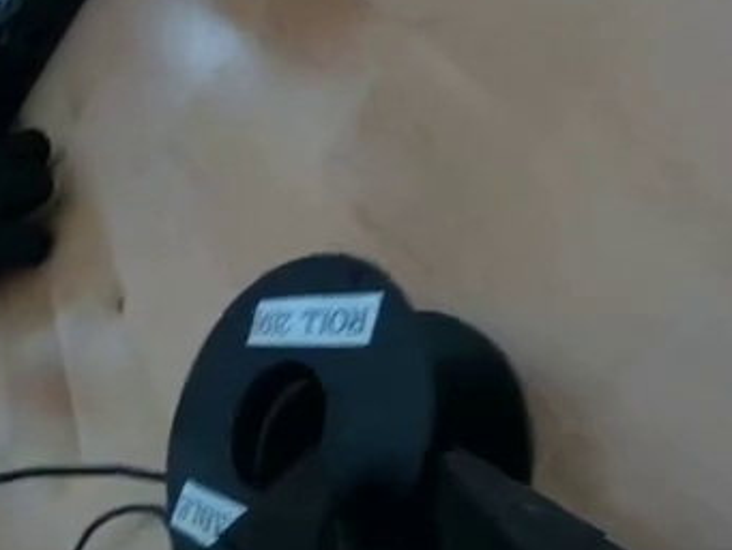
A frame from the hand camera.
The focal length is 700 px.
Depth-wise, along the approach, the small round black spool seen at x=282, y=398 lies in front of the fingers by 2.3 cm.
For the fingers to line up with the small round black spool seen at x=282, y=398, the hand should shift 1.9 cm to the left.
